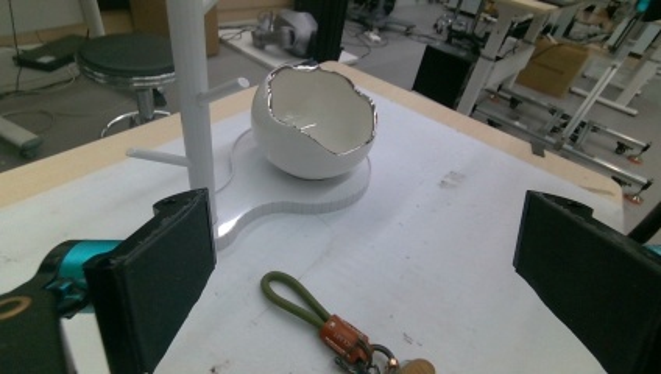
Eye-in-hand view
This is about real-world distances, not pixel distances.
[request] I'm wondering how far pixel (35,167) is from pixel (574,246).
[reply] Approximately 18.4 inches.
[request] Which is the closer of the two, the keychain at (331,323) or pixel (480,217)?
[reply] The keychain at (331,323).
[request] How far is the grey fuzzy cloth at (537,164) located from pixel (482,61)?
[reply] This image doesn't seem to have a grey fuzzy cloth in it.
